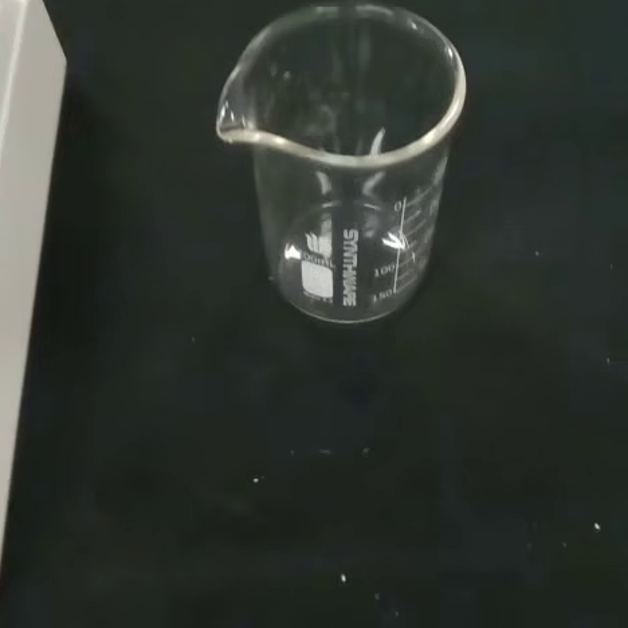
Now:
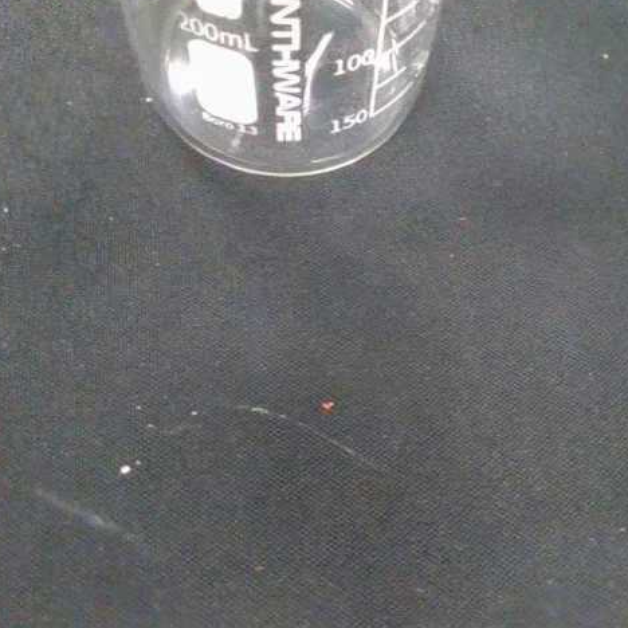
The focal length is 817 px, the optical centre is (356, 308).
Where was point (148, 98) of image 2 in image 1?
[270, 277]
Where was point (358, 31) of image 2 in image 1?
[386, 256]
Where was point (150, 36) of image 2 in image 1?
[279, 254]
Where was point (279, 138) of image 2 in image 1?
[344, 304]
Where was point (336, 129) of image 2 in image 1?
[375, 300]
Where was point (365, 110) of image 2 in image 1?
[391, 290]
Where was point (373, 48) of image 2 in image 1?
[394, 263]
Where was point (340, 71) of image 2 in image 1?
[377, 274]
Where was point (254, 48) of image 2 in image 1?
[334, 266]
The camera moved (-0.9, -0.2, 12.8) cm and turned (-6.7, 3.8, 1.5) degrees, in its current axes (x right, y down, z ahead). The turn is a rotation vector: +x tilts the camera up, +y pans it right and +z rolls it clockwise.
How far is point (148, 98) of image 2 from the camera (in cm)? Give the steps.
Same point in image 1: (270, 277)
Lens distortion: small
Without the rotation = (270, 277) rotated by (6.7, -3.8, -1.5) degrees = (211, 183)
Parallax in y = 183 - 98 = 85 px
Pixels from centre = 183 - 308 = -125 px
Depth = (focal length * move down - pixels from centre * move ahead) / parallax = (817 * (-0.2) - (-125) * 12.8) / 85 = (-163.4 - (-1600)) / 85 = 1436.6 / 85 = 16.9 cm
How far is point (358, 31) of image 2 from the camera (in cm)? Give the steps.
Same point in image 1: (386, 256)
Lens distortion: small
Without the rotation = (386, 256) rotated by (6.7, -3.8, -1.5) degrees = (329, 159)
Parallax in y = 159 - 31 = 128 px
Pixels from centre = 159 - 308 = -149 px
Depth = (focal length * move down - pixels from centre * move ahead) / parallax = (817 * (-0.2) - (-149) * 12.8) / 128 = (-163.4 - (-1907.2)) / 128 = 1743.8 / 128 = 13.6 cm
